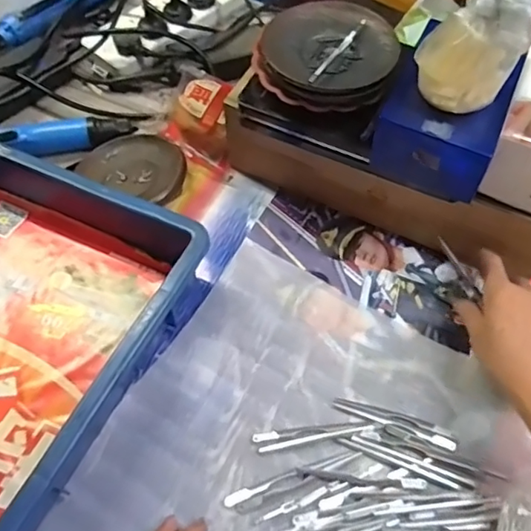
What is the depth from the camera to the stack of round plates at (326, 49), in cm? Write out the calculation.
Opposite edges: (253, 56), (400, 56)
Real size across the view: about 12.9 cm
Size in pixels = 400 - 253 = 147 px
Focal length: about 550 px
Depth = focal length * real size / size in pixels = 550 * 12.9 / 147 = 48.3 cm
